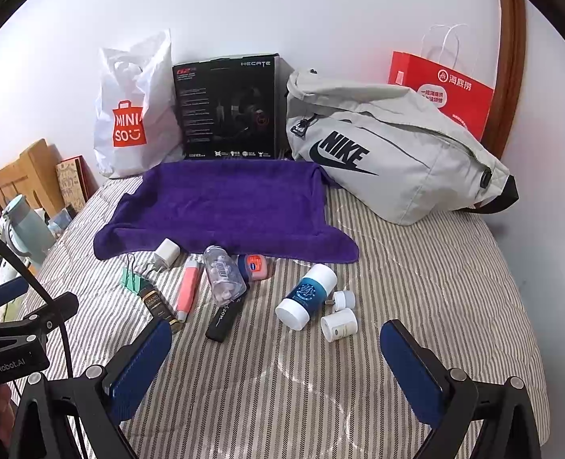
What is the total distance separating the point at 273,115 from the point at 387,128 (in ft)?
0.756

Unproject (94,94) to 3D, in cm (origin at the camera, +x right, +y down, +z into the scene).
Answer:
(-56.0, -42.8, 49.8)

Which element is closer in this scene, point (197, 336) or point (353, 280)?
point (197, 336)

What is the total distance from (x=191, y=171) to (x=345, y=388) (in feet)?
1.495

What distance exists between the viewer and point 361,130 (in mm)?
369

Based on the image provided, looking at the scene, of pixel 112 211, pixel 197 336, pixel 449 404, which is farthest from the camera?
pixel 112 211

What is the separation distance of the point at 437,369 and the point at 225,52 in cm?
60.8

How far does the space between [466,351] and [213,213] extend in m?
0.428

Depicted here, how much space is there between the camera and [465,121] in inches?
15.47

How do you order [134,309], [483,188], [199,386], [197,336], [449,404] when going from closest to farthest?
[449,404] → [199,386] → [197,336] → [134,309] → [483,188]

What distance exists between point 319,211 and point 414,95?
26.0 centimetres

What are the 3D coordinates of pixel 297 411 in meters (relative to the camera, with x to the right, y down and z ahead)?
(0.016, 0.172, 0.187)

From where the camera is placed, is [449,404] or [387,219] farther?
[387,219]

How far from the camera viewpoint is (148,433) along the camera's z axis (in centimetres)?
15.4

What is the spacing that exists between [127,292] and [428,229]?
0.490 metres

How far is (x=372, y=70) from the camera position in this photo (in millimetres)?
439

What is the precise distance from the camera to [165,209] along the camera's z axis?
1.322 feet

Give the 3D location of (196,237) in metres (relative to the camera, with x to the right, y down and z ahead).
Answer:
(-0.113, 0.010, 0.312)

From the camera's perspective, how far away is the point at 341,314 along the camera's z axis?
0.241 meters

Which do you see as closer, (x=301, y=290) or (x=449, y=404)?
(x=449, y=404)

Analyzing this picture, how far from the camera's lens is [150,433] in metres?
0.154

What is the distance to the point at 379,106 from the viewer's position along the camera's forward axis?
36.0cm

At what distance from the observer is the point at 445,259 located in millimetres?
330
